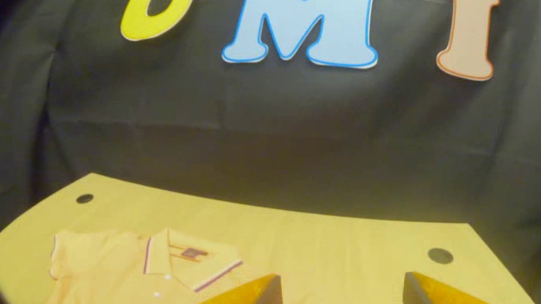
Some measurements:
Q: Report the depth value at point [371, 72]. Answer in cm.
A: 47 cm
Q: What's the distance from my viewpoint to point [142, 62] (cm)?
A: 61 cm
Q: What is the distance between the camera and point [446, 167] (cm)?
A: 47 cm
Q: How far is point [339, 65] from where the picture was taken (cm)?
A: 49 cm
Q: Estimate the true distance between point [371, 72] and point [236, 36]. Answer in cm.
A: 32 cm
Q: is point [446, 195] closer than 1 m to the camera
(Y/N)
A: Y
